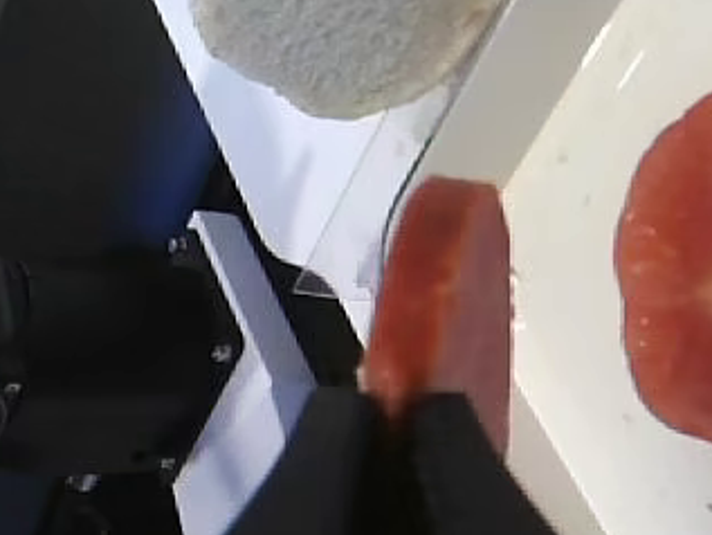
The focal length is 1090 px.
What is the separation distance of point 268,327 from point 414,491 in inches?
15.65

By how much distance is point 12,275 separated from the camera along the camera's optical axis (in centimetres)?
46.8

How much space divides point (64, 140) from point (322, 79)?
0.680 m

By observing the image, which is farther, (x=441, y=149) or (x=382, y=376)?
(x=441, y=149)

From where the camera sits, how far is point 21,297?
463 millimetres

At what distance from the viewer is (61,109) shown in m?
0.916

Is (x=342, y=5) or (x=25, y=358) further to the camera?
(x=25, y=358)

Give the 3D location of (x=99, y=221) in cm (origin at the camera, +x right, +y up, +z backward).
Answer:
(-23.4, 4.3, -101.1)

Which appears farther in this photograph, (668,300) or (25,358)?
(25,358)

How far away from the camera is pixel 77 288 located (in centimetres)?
47.9

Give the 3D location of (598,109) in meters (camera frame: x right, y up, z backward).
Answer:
(0.061, 0.040, -0.273)

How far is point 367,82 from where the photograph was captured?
308 millimetres

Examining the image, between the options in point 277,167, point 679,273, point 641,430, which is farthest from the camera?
point 277,167

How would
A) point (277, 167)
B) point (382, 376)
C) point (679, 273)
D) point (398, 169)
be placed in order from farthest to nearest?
point (277, 167) > point (398, 169) > point (679, 273) > point (382, 376)

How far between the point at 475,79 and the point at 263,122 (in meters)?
0.173

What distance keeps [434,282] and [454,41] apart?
0.195 meters

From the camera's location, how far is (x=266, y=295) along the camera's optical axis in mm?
506

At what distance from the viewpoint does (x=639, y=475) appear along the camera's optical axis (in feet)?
0.832

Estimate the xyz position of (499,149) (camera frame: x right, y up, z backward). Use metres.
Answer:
(0.039, 0.032, -0.293)

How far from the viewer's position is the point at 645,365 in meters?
0.217

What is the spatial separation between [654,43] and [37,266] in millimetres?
308

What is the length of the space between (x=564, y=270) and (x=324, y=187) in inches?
5.24

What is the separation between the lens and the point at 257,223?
0.435 m
